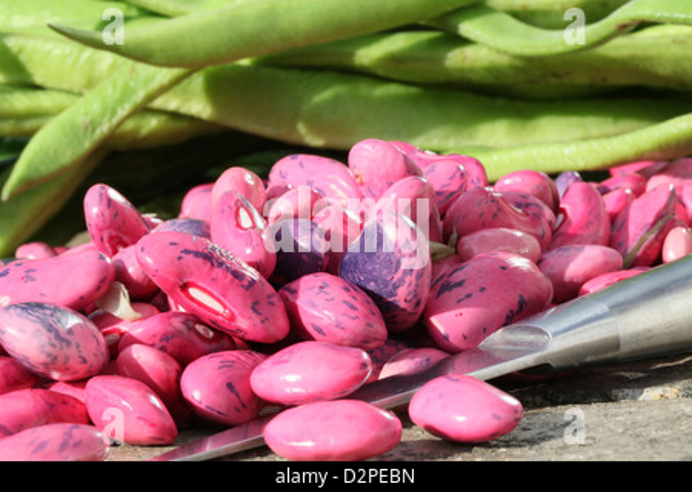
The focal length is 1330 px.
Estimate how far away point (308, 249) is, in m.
0.189
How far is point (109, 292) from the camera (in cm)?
19.0
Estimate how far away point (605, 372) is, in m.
0.188
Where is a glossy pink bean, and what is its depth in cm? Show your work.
Location: (214, 286)
Edges: (140, 240), (288, 331)
Apparent size = √((288 - 140)² + (331 - 240)²) = 174 px
Physical size ≈ 2.3 cm
Depth = focal length × physical size / apparent size = 1330 × 2.3 / 174 = 17.6 cm
